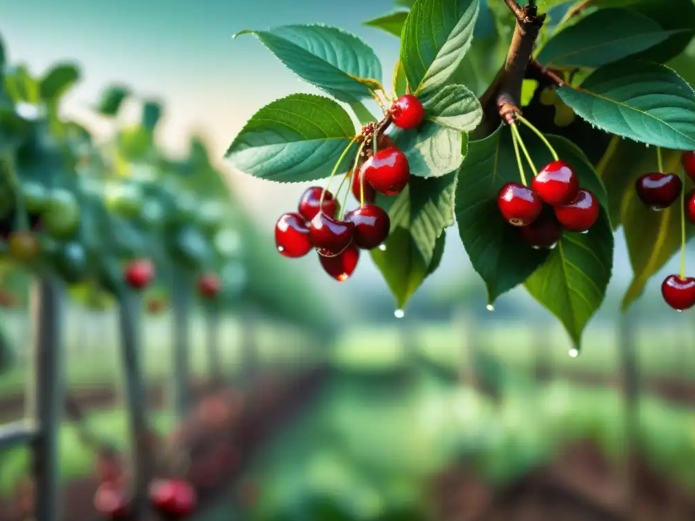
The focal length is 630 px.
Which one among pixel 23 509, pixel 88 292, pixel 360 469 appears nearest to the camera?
pixel 88 292

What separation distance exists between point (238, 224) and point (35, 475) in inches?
190

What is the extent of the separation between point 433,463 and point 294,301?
4.59 m

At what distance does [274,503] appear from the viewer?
4.62 meters

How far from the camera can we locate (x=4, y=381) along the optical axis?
27.9 feet

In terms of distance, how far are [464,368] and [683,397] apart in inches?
106

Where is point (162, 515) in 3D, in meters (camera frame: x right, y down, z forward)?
(-0.67, 0.92, 2.26)

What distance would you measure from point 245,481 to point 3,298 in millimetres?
3223

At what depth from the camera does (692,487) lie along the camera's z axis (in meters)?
4.67

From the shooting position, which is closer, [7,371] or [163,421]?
[7,371]

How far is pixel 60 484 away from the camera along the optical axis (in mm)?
1745

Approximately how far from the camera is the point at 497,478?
209 inches

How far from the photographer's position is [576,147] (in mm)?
450

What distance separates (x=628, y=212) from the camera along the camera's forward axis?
20.2 inches

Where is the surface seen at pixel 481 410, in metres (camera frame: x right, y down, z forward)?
(1.45, 1.62, 6.74)

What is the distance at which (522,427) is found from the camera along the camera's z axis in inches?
232

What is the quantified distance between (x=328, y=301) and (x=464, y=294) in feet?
28.8

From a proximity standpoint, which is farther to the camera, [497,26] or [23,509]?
[23,509]

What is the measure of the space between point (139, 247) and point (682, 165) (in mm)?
1869

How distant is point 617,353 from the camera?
14.7ft

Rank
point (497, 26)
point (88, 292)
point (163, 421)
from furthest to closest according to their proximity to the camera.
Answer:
1. point (163, 421)
2. point (88, 292)
3. point (497, 26)

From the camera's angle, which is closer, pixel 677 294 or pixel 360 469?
pixel 677 294

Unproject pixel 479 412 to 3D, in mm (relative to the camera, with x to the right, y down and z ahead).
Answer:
(1383, 1603, 6577)
